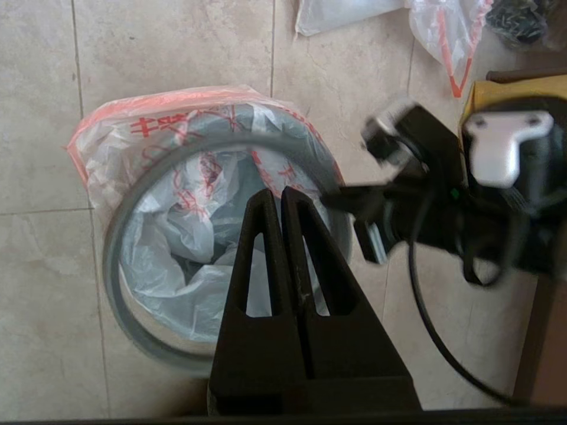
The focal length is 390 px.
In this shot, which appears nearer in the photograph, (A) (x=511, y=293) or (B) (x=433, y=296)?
(B) (x=433, y=296)

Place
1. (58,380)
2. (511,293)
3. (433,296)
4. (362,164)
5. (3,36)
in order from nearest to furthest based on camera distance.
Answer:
(3,36) → (58,380) → (362,164) → (433,296) → (511,293)

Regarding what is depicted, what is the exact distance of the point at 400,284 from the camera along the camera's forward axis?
91.2 centimetres

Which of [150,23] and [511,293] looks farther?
[511,293]

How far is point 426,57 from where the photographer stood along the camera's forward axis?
0.777 metres

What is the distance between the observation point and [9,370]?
0.572 meters

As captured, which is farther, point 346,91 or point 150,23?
point 346,91

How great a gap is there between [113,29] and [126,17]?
26 millimetres

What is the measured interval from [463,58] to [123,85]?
61.1cm

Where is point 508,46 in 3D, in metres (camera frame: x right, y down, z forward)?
(0.470, -0.349, 0.851)

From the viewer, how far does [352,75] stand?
2.359 feet

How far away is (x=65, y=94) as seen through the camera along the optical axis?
20.78 inches

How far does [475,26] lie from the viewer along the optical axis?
0.716m

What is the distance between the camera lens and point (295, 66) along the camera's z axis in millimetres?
669

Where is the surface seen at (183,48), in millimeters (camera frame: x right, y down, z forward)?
(-157, -257, 585)

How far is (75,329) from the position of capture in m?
0.604

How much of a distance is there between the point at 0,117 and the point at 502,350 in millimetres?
1332

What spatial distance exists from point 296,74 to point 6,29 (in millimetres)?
440

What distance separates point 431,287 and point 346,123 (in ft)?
1.565

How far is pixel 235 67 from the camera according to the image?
24.65 inches

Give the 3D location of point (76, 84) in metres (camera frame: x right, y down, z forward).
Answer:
(-0.303, -0.188, 0.531)

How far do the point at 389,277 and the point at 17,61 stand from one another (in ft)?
2.660

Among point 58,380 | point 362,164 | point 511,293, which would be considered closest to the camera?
point 58,380
